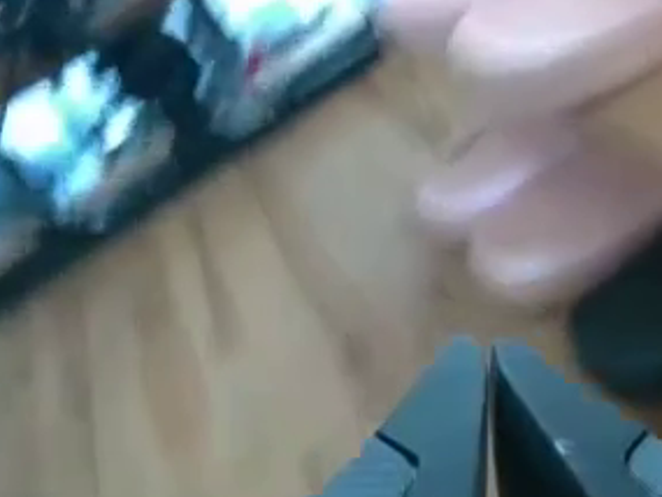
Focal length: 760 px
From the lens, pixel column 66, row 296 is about 78.6 cm away.
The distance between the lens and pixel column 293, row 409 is 48.9 cm.
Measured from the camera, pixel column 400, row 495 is 6.2 cm away.
